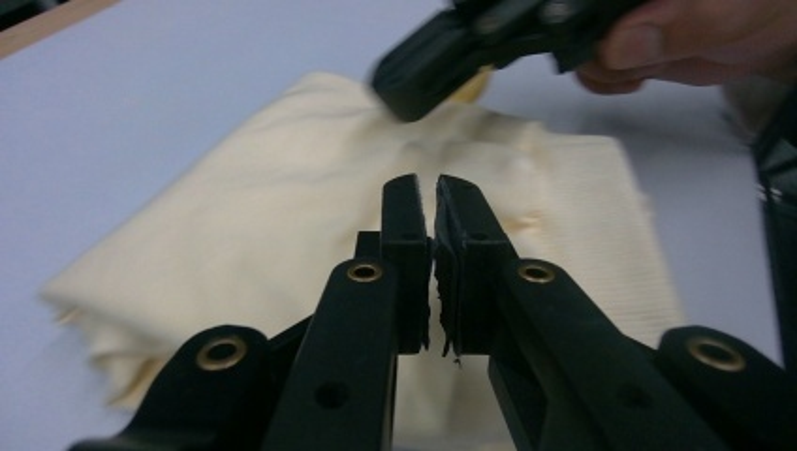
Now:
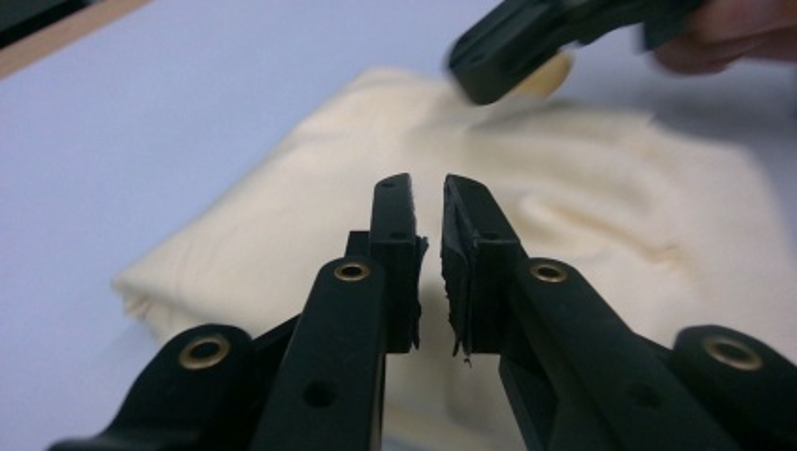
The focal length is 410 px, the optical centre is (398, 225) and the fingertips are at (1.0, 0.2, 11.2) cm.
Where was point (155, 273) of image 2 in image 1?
[83, 282]
